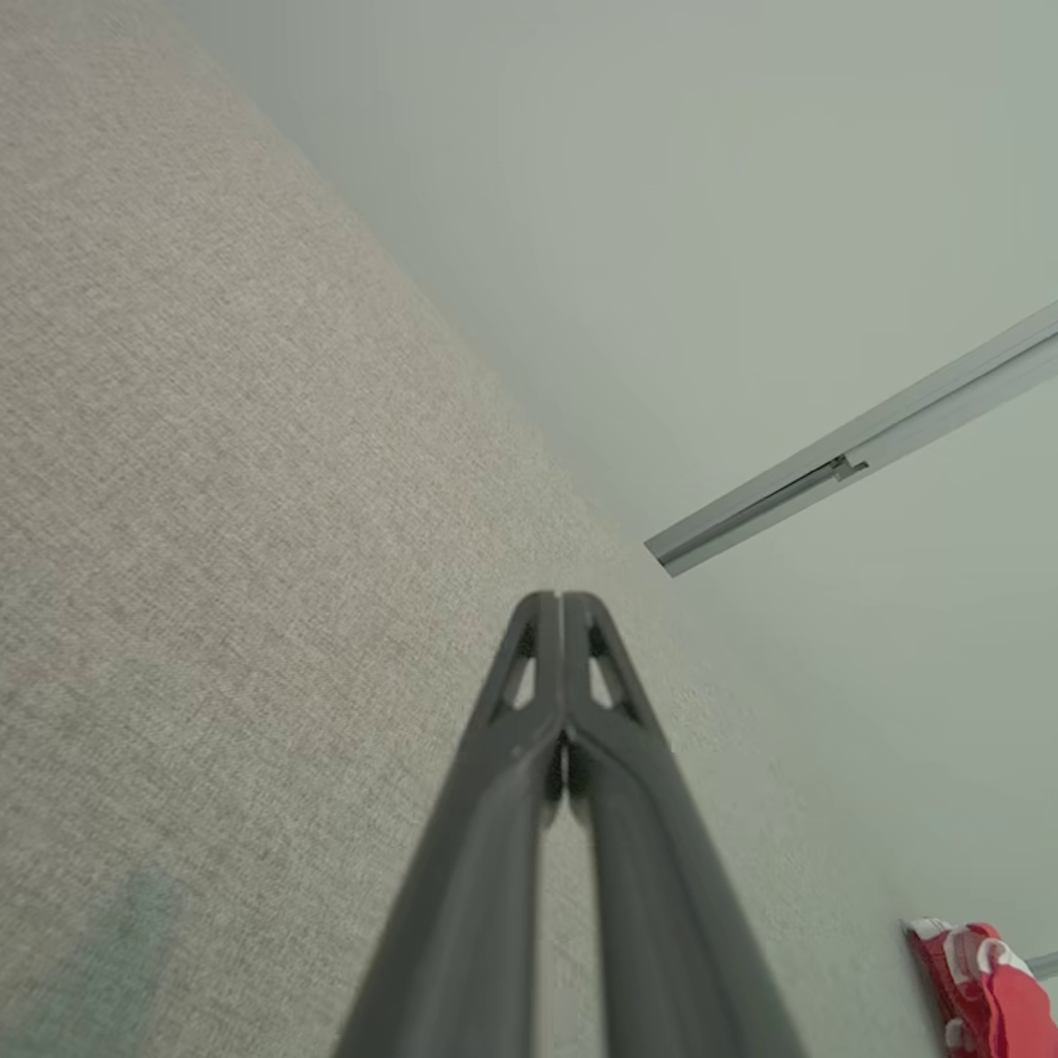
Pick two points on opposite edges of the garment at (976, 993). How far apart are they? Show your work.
Actual span ≈ 6.6 cm
Opposite edges: (939, 1006), (1032, 974)
Span in pixels = √((1032 − 939)² + (1006 − 974)²) = 98 px
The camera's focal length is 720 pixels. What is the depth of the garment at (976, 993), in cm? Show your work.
Distance = focal length × actual span ÷ span in pixels = 720 × 6.6 ÷ 98 = 48.5 cm
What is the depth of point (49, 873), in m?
0.135
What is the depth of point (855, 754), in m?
1.015
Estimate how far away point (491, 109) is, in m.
0.627
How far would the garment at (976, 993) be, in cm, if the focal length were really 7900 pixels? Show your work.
Distance = focal length × actual span ÷ span in pixels = 7900 × 6.6 ÷ 98 = 532.0 cm
